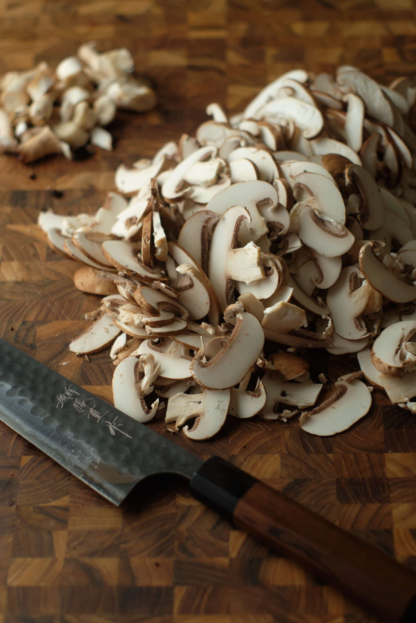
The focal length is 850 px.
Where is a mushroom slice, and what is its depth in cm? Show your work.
Position in the image: (232, 256)
Endpoints: (223, 309), (234, 205)
Apparent span = √((234 - 223)² + (309 - 205)²) = 105 px
Actual span ≈ 5.3 cm
Distance from the camera = focal length · actual span / apparent span = 850 · 5.3 / 105 = 42.9 cm
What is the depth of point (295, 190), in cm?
44.0
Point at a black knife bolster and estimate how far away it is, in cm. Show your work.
Position in the image: (221, 485)
Endpoints: (193, 476), (244, 493)
Apparent span = √((244 - 193)² + (493 - 476)²) = 54 px
Actual span ≈ 2.4 cm
Distance from the camera = focal length · actual span / apparent span = 850 · 2.4 / 54 = 37.8 cm
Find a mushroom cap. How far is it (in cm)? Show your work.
Position in the image: (231, 356)
Endpoints: (202, 386), (260, 324)
Apparent span = √((260 - 202)² + (386 - 324)²) = 85 px
Actual span ≈ 4.0 cm
Distance from the camera = focal length · actual span / apparent span = 850 · 4.0 / 85 = 40.0 cm
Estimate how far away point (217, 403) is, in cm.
40.6
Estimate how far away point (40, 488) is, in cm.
39.0
